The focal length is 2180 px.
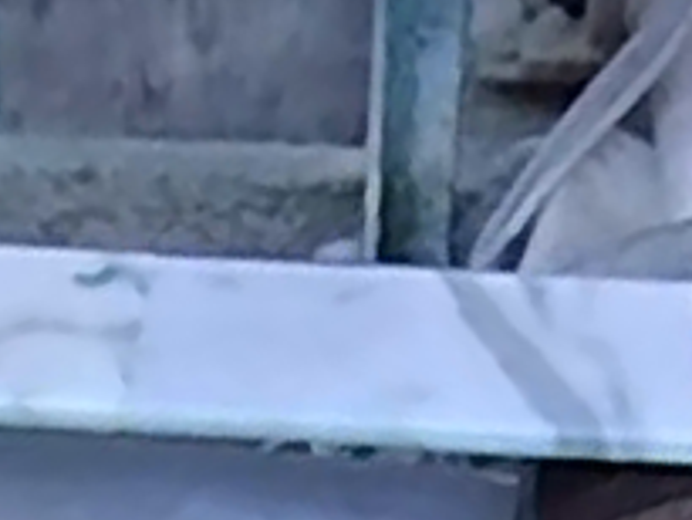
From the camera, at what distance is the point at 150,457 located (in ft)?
2.380

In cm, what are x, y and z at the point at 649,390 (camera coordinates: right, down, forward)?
(10.2, 4.4, 73.9)

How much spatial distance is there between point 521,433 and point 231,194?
0.732 meters

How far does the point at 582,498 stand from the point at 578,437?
3.8cm

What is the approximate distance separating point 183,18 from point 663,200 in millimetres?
493

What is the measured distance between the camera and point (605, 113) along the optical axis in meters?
1.218

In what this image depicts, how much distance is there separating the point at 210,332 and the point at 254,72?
896 millimetres

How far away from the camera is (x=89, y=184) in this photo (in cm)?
141.7

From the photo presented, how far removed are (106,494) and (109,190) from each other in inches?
27.69

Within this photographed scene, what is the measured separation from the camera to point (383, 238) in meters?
1.300

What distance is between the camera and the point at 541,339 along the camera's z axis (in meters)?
0.774

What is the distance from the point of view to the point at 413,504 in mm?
719

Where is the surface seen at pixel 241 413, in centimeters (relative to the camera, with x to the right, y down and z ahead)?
(-3.5, 5.1, 72.8)

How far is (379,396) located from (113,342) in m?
0.095

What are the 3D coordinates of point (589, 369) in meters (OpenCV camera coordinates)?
(0.084, 0.038, 0.756)

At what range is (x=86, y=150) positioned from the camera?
144.5 cm

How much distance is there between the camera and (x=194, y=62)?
64.28 inches

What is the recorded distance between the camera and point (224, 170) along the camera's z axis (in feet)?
4.716
